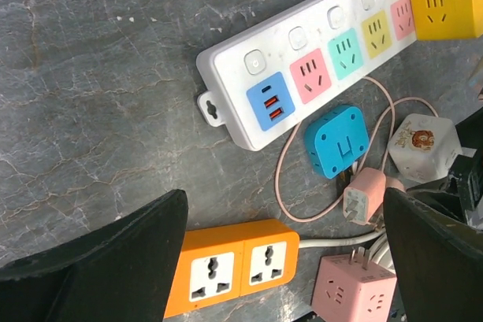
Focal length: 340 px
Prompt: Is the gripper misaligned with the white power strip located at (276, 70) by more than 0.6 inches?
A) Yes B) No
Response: A

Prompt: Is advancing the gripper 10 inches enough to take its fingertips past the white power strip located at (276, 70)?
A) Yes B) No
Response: A

